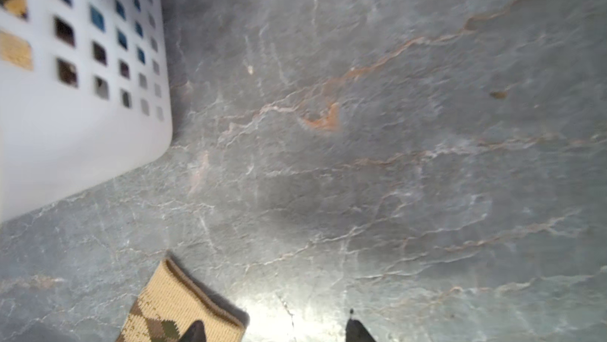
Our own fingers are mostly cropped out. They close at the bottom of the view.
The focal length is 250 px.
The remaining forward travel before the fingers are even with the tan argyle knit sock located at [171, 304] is 5cm.
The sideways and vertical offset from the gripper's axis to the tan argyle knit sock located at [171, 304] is 7cm to the left and 4cm down.
